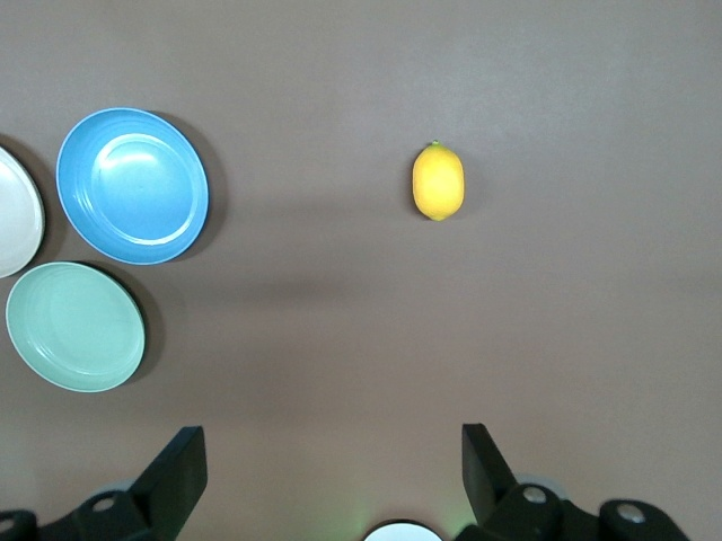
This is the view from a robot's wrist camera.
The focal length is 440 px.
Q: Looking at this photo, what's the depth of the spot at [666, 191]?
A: roughly 52.8 centimeters
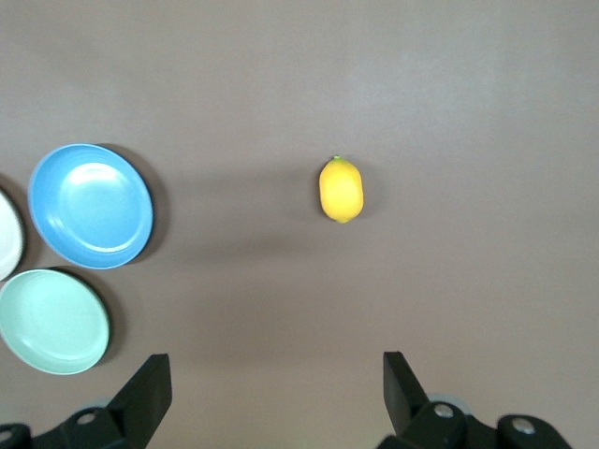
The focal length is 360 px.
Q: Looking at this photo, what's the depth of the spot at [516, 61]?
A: roughly 46.9 centimeters
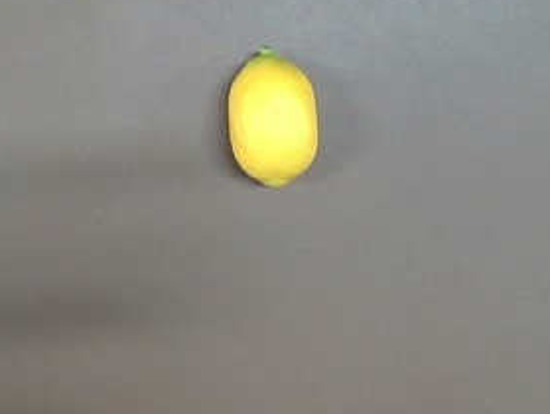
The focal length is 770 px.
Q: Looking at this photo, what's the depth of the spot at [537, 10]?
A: roughly 55.7 centimeters
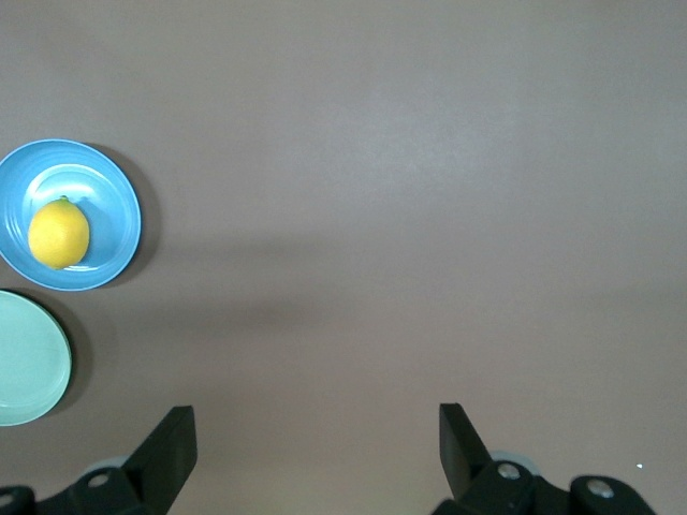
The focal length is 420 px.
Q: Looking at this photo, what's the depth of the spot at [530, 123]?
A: roughly 54.6 centimeters
